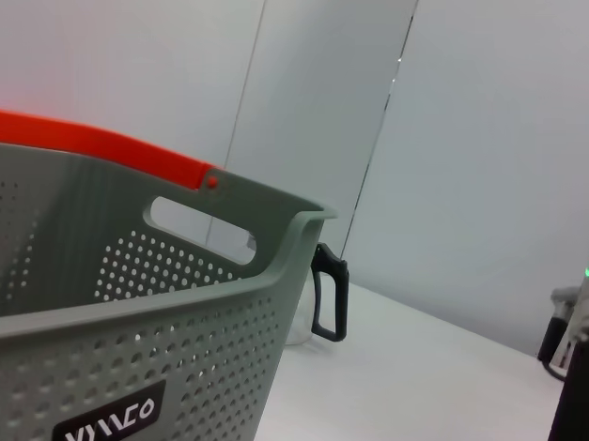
Give the depth of pixel (x=541, y=149) relative to the camera. Answer in centimeters.
=> Roughly 87.1 centimetres
Give the depth of pixel (x=366, y=132) relative to the camera. Answer in centimeters.
=> Roughly 93.8 centimetres
Give the depth of pixel (x=30, y=417) relative to the camera. Answer in centimeters.
=> Roughly 20.1 centimetres
Give the depth of pixel (x=400, y=50) relative to the camera. Answer in centimeters.
=> Roughly 94.3 centimetres
Give the depth of pixel (x=186, y=318) relative to the camera. Answer in centimeters.
=> Roughly 25.6 centimetres
Give the depth of pixel (x=71, y=138) relative to the camera. Answer in centimeters.
=> Roughly 46.0 centimetres
distance from camera to pixel (x=581, y=40)? Answer in centimeters.
=> Roughly 84.1 centimetres
